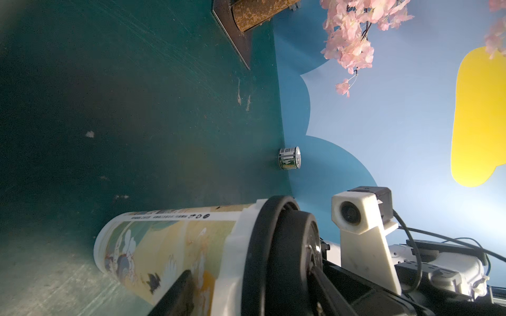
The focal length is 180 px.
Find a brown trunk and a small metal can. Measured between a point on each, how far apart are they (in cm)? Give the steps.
Brown trunk: at (252, 12), depth: about 34.8 cm
Small metal can: at (288, 156), depth: about 54.9 cm
Offset across the image: about 28.2 cm
Depth offset = 54.9 - 34.8 = 20.1 cm
Distance = sqrt(offset across the image^2 + depth offset^2) = sqrt(28.2^2 + 20.1^2) = 34.6 cm
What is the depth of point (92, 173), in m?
0.154
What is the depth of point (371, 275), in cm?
16.4
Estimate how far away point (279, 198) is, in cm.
10.1
